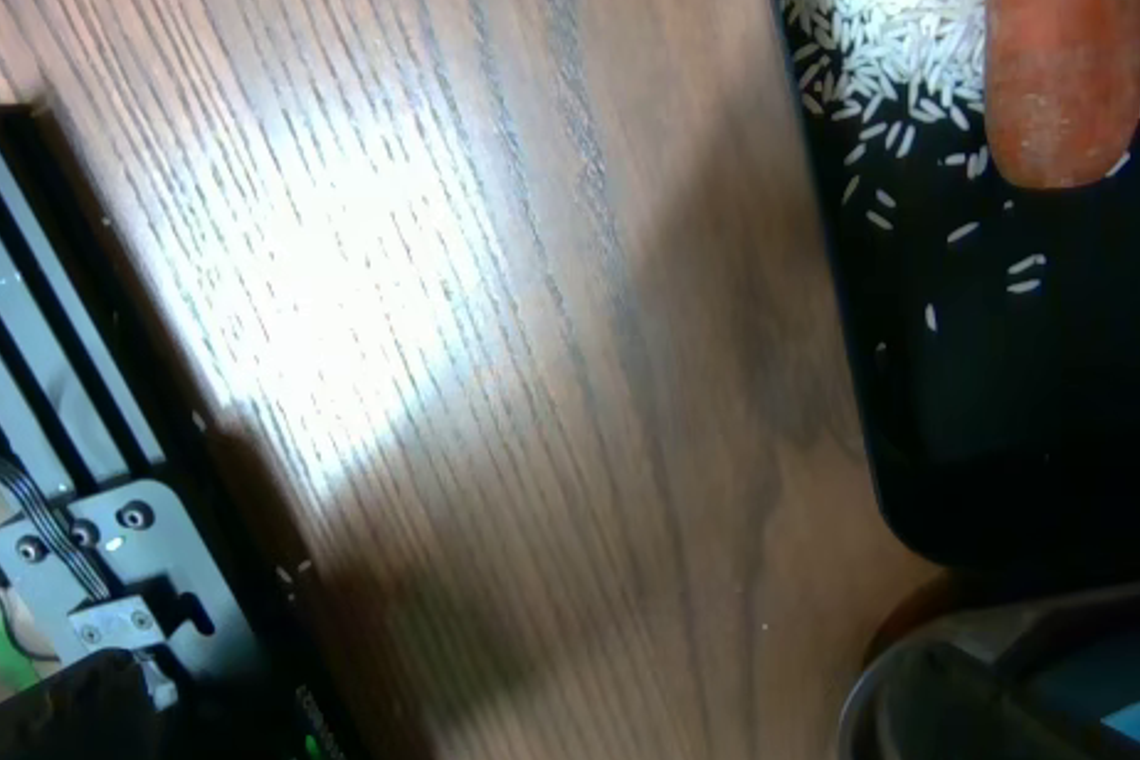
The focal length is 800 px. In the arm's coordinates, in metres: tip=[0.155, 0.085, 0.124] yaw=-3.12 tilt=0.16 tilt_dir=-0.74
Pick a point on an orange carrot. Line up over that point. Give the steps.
Orange carrot: pixel (1064, 6)
Where the gripper would land: (567, 359)
Gap right in the image: about 0.098 m
Gap up in the image: about 0.086 m
Image right, in the arm's axes = (cos(yaw), sin(yaw)) = (cos(-3.12), sin(-3.12)) = (-1.000, -0.022)
Image up, in the arm's axes = (-sin(yaw), cos(yaw)) = (0.022, -1.000)
Move = gap right * image right + gap up * image up = 0.098 * (-1.000, -0.022) + 0.086 * (0.022, -1.000) = (-0.096, -0.088) m
Target = tip + move = (0.155, 0.085) + (-0.096, -0.088) = (0.059, -0.003) m
Length of the move = sqrt((-0.096)^2 + (-0.088)^2) = 0.130 m
Lined up to begin with (within 0.02 m)? 0.130 >= 0.02, so no
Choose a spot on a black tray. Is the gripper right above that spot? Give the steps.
Black tray: pixel (1082, 437)
Where the gripper would land: (567, 359)
Gap right in the image: about 0.136 m
Gap up in the image: about -0.013 m
Image right, in the arm's axes = (cos(yaw), sin(yaw)) = (cos(-3.12), sin(-3.12)) = (-1.000, -0.022)
Image up, in the arm's axes = (-sin(yaw), cos(yaw)) = (0.022, -1.000)
Move = gap right * image right + gap up * image up = 0.136 * (-1.000, -0.022) + (-0.013) * (0.022, -1.000) = (-0.136, 0.010) m
Target = tip + move = (0.155, 0.085) + (-0.136, 0.010) = (0.019, 0.095) m
Length of the move = sqrt((-0.136)^2 + 0.010^2) = 0.136 m
Lined up (within 0.02 m)? 0.136 >= 0.02, so no
